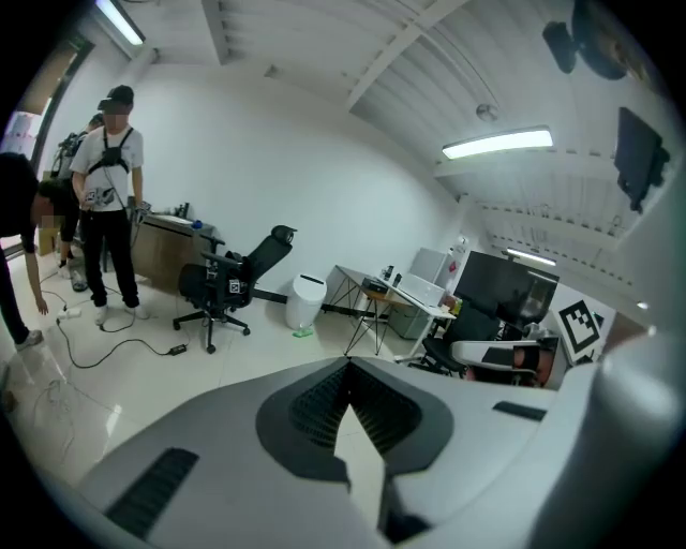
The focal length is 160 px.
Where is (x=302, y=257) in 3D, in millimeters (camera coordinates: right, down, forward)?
(-548, -248, 2035)

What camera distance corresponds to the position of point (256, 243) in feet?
5.821

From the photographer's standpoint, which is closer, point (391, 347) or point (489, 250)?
point (391, 347)

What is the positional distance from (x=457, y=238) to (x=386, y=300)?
7.539 ft

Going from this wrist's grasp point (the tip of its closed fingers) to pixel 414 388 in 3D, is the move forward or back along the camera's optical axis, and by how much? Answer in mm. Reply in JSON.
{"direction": "back", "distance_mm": 43}

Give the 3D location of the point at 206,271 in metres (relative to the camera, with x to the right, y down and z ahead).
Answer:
(-1.136, -0.045, 1.090)

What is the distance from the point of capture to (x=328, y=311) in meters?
2.435

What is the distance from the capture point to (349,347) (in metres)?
1.758

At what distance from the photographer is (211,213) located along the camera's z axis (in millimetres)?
1464

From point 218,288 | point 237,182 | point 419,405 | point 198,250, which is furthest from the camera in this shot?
point 237,182

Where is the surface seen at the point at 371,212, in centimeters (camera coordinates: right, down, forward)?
(35.9, -89.7, 215.9)

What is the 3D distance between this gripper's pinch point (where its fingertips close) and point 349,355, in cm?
174.0

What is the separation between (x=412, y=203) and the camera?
2335 mm

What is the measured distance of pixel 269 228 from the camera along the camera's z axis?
5.815ft

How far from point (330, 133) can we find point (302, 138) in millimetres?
355

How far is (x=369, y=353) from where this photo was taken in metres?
1.822

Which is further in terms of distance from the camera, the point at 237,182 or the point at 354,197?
the point at 354,197

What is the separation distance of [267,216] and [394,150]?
1983mm

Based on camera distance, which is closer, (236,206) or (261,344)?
(261,344)

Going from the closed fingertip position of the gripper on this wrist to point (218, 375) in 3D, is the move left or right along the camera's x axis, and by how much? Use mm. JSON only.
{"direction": "left", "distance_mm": 857}

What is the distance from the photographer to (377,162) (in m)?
1.931

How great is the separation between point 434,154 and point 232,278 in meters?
3.087

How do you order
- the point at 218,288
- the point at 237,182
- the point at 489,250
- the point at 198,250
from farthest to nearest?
the point at 489,250, the point at 237,182, the point at 198,250, the point at 218,288

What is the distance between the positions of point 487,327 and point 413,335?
1244 millimetres

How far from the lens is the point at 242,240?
5.575 feet

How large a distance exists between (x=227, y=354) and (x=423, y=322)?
2.638 metres

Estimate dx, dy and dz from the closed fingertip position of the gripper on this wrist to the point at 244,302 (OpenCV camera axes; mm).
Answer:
(-808, 151, 1056)
